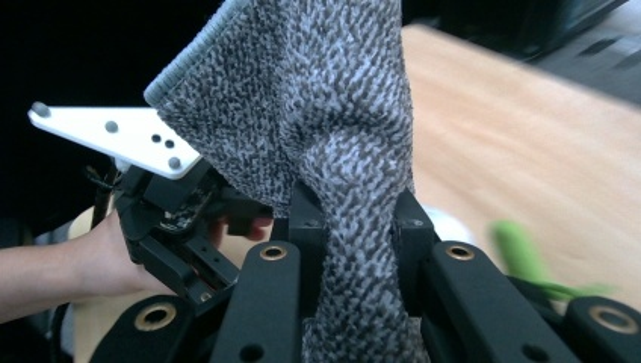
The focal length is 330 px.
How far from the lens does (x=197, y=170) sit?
0.582 feet

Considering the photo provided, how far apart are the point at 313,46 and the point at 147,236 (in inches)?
6.03

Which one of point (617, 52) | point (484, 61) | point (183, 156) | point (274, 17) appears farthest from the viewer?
point (617, 52)

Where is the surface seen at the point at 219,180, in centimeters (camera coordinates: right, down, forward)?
(-6.7, 0.0, 22.1)

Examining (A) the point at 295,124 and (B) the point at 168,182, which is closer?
(A) the point at 295,124

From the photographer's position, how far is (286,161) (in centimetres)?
10.3

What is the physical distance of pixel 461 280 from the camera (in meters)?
0.064

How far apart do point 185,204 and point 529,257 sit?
269 millimetres

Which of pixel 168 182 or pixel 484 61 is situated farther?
pixel 484 61

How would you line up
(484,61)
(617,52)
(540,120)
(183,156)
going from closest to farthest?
(183,156) → (540,120) → (484,61) → (617,52)

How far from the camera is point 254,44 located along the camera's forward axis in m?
0.089

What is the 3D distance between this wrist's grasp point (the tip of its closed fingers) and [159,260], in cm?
12.5

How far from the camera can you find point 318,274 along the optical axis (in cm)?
7.9

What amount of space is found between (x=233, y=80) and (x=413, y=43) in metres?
0.493

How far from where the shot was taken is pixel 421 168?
356mm

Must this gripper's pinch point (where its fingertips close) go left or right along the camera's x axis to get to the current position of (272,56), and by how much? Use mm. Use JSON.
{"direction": "left", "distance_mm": 22}

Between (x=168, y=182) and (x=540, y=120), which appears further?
(x=540, y=120)

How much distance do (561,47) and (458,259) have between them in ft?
5.798

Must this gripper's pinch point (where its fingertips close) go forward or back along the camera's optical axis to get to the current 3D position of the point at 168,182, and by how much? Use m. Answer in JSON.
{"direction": "forward", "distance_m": 0.057}

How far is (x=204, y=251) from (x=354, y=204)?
0.447 ft

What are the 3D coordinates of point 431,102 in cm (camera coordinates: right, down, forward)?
(14.3, -10.1, 41.8)

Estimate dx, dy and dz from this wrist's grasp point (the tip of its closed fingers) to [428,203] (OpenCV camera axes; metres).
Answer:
(0.099, 0.016, 0.214)

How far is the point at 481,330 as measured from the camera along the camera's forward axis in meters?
0.051

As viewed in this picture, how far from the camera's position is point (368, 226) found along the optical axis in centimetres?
7.7

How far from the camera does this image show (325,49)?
82 mm

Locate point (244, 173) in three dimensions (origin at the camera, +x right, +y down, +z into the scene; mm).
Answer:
(-25, -3, 108)

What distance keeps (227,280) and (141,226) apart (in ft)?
0.189
